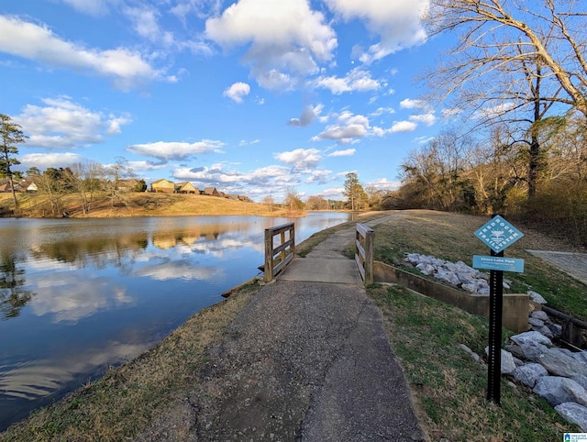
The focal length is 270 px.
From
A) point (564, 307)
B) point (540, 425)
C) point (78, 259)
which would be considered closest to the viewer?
point (540, 425)

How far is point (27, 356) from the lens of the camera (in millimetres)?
4684

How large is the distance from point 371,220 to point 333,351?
57.9 feet

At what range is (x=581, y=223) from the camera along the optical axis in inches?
499

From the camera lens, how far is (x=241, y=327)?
413 centimetres

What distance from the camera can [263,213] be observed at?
58188 millimetres

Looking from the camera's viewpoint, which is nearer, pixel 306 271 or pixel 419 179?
pixel 306 271

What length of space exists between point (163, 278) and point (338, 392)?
828cm

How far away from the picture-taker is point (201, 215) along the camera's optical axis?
50812 millimetres

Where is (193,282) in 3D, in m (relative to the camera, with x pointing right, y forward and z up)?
(-3.24, 8.70, -2.02)

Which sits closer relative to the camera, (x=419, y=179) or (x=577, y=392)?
(x=577, y=392)

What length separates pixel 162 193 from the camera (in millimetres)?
60906

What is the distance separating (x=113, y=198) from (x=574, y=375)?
5353 cm

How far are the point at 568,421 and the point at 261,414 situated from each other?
9.19ft

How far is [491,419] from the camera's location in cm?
235

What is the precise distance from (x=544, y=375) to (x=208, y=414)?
3.77 m

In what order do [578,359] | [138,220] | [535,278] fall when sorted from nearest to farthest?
1. [578,359]
2. [535,278]
3. [138,220]

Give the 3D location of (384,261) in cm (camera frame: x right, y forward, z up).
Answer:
(258, 754, -115)

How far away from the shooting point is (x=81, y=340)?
5.21m

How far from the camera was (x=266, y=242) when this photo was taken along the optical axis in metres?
5.69

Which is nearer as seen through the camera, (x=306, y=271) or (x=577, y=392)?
(x=577, y=392)

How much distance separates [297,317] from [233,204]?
62487 mm

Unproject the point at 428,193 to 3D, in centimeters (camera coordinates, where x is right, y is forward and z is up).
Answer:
(1879, 3706, 376)
